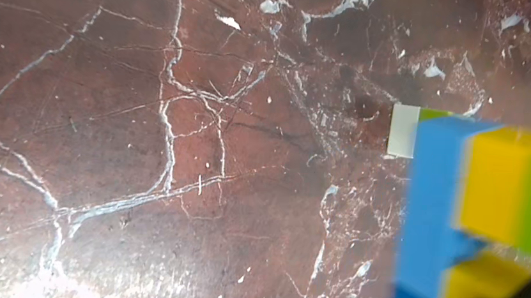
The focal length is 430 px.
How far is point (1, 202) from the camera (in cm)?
17.1
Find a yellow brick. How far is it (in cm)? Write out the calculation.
Pixel: (503, 149)
Edge pixels: (486, 239), (518, 129)
Span in the image = √((518 - 486)² + (239 - 129)²) = 115 px
Actual span ≈ 3.9 cm
Depth = focal length · actual span / span in the image = 430 · 3.9 / 115 = 14.6 cm
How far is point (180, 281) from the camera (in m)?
0.215
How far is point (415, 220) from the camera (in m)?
0.172
